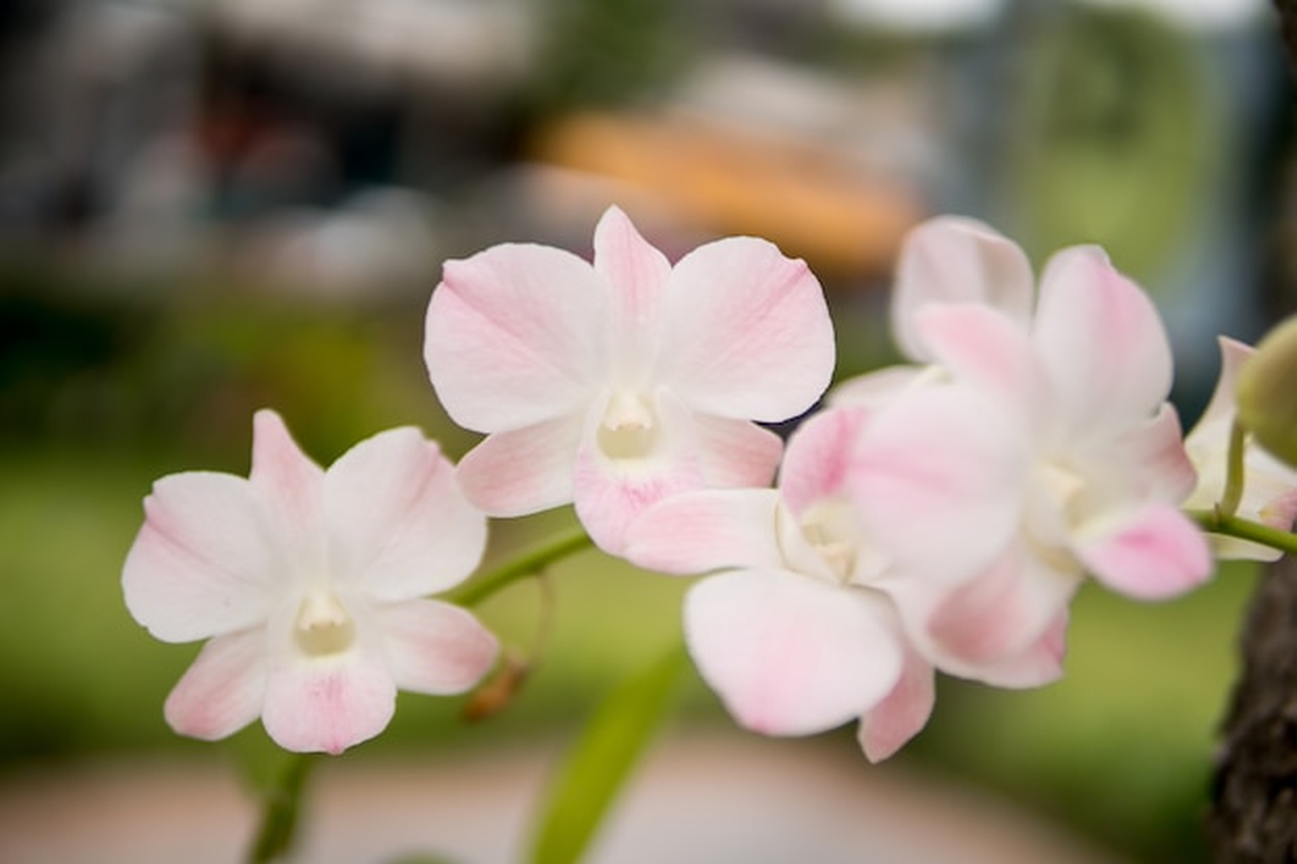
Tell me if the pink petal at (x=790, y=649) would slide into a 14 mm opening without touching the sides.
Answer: no
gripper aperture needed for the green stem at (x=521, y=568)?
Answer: 4 mm
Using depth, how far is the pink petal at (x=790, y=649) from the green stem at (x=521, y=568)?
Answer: 92 mm
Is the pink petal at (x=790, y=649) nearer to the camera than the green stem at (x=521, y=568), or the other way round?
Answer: the pink petal
